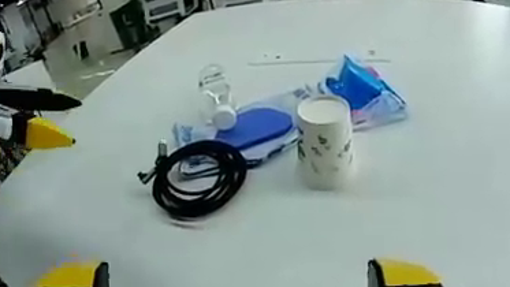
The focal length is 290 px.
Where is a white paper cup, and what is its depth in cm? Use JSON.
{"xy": [327, 160], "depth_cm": 27.6}
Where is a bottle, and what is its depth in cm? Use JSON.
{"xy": [213, 86], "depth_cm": 43.3}
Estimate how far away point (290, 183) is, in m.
0.312
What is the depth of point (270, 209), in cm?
29.0
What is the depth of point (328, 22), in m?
0.704
